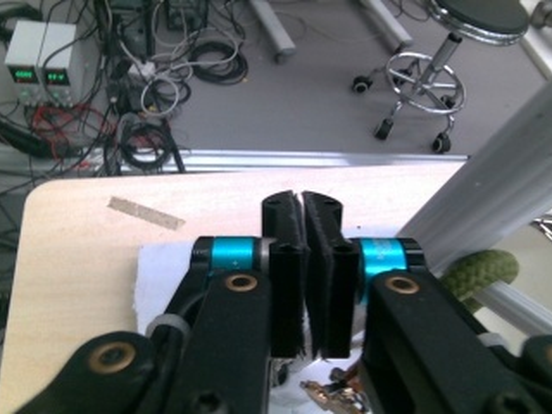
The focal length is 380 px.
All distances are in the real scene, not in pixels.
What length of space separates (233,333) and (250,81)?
1428mm

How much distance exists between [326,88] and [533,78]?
3.663 feet

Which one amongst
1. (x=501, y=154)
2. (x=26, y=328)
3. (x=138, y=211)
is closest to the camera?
(x=501, y=154)

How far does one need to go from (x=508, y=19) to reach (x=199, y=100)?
0.97 meters

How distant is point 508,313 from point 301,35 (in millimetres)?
1718

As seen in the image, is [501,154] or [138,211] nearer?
[501,154]

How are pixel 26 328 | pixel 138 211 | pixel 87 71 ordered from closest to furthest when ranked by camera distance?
pixel 26 328
pixel 138 211
pixel 87 71

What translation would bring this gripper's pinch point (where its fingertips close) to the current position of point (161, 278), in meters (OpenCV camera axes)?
(-0.092, 0.046, 0.165)

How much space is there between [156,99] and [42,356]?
1105 mm

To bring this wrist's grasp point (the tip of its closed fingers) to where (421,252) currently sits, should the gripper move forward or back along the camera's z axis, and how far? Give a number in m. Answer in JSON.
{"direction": "back", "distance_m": 0.030}

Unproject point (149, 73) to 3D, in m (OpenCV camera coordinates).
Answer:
(-0.435, -0.459, 1.265)

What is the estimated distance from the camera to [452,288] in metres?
0.10

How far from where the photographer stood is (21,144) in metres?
0.95

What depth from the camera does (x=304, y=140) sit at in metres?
1.30

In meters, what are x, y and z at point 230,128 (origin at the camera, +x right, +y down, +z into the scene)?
(-0.154, -0.264, 1.257)

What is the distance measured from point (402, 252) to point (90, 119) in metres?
1.24

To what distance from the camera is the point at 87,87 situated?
1.18 m

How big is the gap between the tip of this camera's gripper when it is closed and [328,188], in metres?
0.28

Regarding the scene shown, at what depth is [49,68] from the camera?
1017 mm

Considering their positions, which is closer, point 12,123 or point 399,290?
point 399,290

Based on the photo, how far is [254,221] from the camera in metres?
0.34

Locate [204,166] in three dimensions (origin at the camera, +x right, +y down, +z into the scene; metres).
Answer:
(-0.221, -0.125, 1.148)

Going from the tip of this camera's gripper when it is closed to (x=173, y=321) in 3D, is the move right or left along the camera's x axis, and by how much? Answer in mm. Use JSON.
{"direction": "left", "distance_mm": 24}

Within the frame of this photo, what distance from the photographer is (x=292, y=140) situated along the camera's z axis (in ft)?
4.23

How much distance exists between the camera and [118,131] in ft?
3.66

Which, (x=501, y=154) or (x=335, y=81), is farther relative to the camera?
(x=335, y=81)

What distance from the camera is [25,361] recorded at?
24.7 centimetres
